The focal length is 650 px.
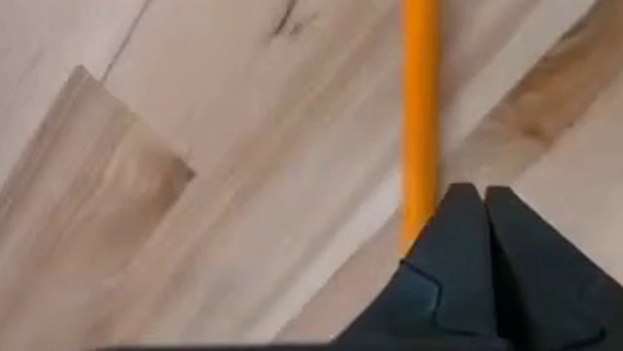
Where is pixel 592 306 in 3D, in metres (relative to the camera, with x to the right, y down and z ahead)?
(0.029, 0.013, 0.063)

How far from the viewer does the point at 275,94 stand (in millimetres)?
160

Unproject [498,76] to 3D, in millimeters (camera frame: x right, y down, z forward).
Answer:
(41, -22, 137)

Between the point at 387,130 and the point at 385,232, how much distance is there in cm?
2.6

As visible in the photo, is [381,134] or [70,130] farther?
[70,130]

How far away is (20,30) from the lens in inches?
7.24

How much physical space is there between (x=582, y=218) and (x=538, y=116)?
0.026 meters

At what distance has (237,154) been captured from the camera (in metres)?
0.170

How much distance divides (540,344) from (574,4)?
0.088 m

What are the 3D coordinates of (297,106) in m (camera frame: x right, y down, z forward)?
(-0.003, -0.017, 0.159)

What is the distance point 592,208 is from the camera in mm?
138

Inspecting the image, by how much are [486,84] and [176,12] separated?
0.257ft

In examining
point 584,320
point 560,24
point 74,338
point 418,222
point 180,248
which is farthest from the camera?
point 74,338

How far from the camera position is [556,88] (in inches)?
5.21

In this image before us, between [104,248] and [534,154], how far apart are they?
0.123 meters

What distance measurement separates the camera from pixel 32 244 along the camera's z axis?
0.207 meters

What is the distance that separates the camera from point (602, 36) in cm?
12.5

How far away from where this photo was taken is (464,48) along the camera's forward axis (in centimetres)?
13.8

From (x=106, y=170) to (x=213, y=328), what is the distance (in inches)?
2.04

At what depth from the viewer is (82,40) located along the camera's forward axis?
17.7 centimetres

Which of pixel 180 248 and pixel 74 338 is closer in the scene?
pixel 180 248

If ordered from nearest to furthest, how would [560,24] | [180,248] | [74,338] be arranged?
[560,24] < [180,248] < [74,338]

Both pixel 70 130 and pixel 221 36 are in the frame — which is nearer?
pixel 221 36
